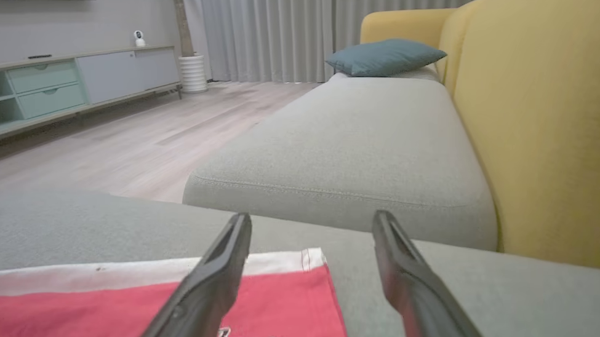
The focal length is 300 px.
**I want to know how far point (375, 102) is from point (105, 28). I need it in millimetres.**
Roughly 2784 millimetres

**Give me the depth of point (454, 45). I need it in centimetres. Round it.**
Roughly 138 centimetres

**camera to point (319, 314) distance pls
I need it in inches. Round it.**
Roughly 8 inches

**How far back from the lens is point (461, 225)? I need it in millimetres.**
Roughly 434 millimetres

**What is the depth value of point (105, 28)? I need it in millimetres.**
Roughly 2705 millimetres

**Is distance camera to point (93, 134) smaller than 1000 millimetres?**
No

